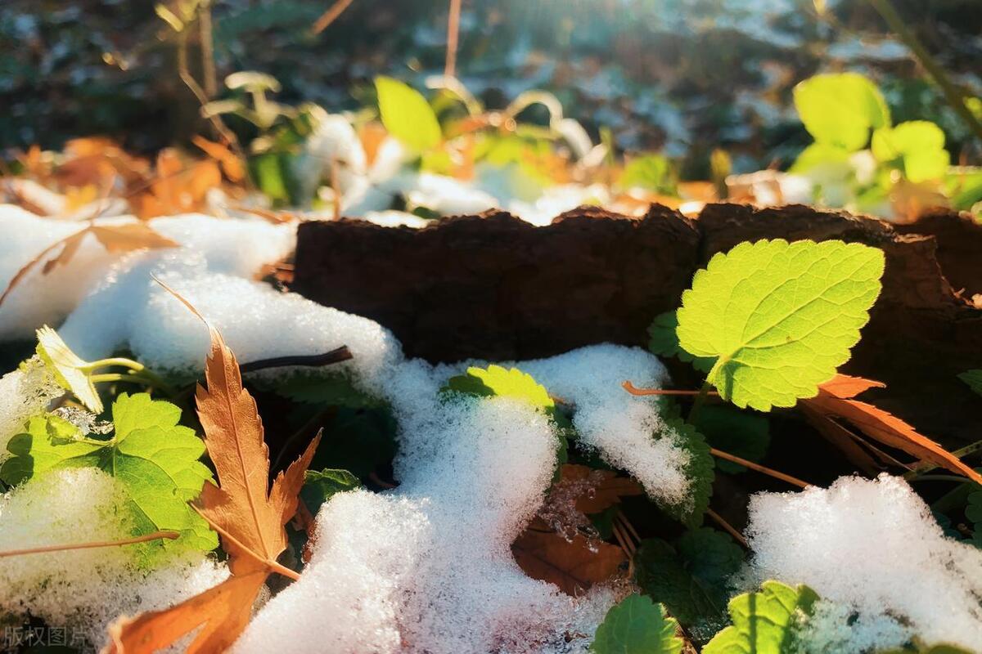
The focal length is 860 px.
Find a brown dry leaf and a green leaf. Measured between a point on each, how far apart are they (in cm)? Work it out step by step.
Brown dry leaf: pixel (565, 559), depth ≈ 17.4 cm
Green leaf: pixel (780, 315), depth ≈ 16.9 cm
Offset in the image plane ≈ 6.4 cm
Depth offset = 17.4 - 16.9 = 0.5 cm
Distance = √(offset in the image plane² + depth offset²) = √(6.4² + 0.5²) = 6.4 cm
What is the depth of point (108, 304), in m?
0.218
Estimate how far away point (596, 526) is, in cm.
18.3
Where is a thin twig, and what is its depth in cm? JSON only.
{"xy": [299, 360], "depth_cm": 19.6}
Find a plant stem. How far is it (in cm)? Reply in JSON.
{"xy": [759, 468], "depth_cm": 18.2}
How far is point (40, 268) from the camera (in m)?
0.229
